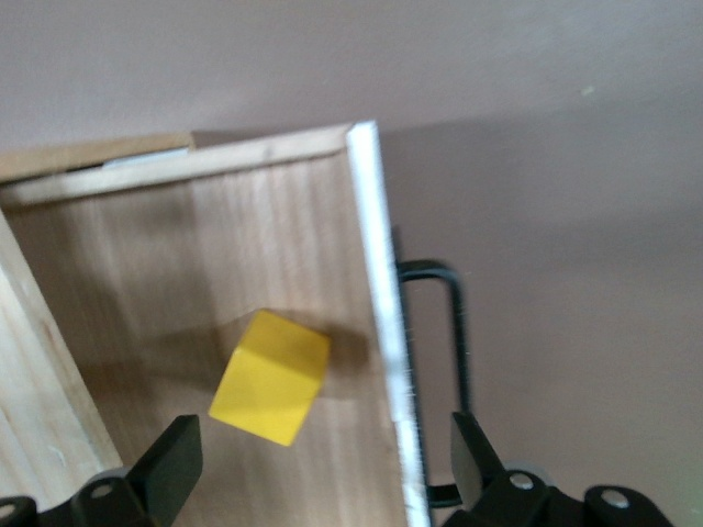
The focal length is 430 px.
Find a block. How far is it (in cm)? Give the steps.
Location: (271, 377)
Opposite edges: (250, 433), (296, 324)
Size in pixels = √((296 − 250)² + (433 − 324)²) = 118 px
Physical size ≈ 5.7 cm
Distance = focal length × physical size / size in pixels = 430 × 5.7 / 118 = 20.8 cm
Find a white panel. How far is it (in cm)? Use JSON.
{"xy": [385, 351], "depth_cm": 18.4}
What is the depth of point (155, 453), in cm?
12.0
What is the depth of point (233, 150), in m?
0.181
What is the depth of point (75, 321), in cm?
23.1
